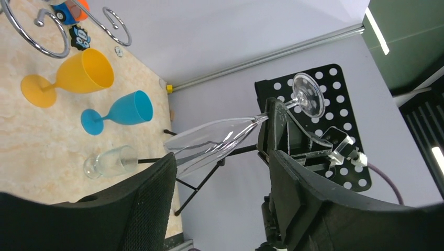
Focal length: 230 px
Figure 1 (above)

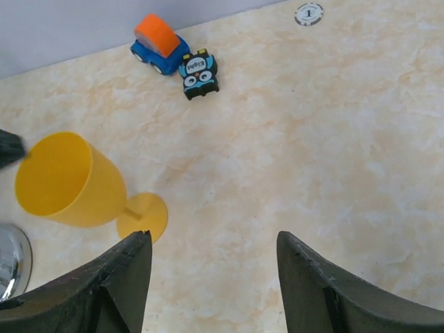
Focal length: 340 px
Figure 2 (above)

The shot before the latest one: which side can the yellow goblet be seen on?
left
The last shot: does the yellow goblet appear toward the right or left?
left
